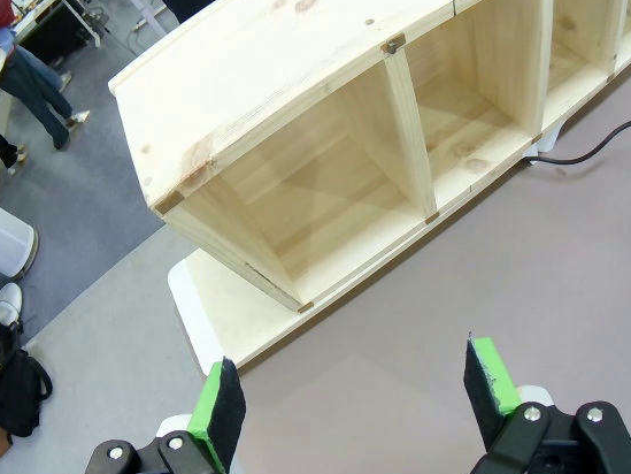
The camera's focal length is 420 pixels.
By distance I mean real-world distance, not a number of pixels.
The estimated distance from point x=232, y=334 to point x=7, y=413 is 83in.
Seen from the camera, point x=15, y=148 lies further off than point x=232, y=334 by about 93in.
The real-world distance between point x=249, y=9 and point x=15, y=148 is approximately 144in.
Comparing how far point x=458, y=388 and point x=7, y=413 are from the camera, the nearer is point x=458, y=388.
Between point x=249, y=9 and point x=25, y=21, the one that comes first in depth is point x=249, y=9.
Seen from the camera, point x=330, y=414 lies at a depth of 20in.
